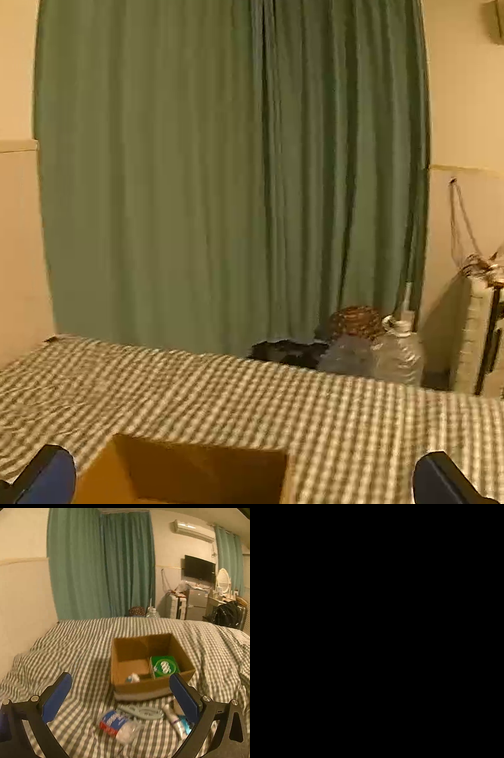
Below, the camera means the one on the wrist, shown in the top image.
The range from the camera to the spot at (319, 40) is 221.5 centimeters.
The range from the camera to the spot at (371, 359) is 166.1 centimeters.
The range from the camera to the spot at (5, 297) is 79.6 centimeters.
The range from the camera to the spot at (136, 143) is 130.8 centimeters.
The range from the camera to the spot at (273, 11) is 223.2 centimeters.
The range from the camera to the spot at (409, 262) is 224.4 centimeters.
